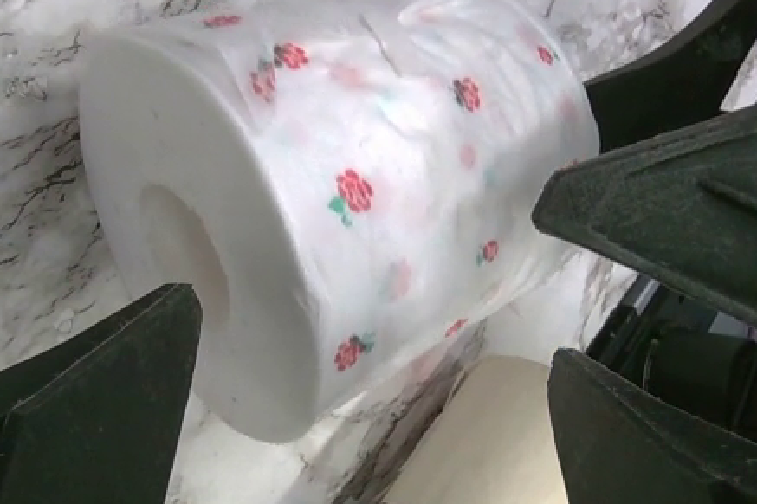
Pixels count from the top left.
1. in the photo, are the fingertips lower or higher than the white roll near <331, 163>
lower
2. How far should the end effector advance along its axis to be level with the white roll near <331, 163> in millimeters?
24
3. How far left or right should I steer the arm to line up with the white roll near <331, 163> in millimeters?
left: 6
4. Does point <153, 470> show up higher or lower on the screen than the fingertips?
lower
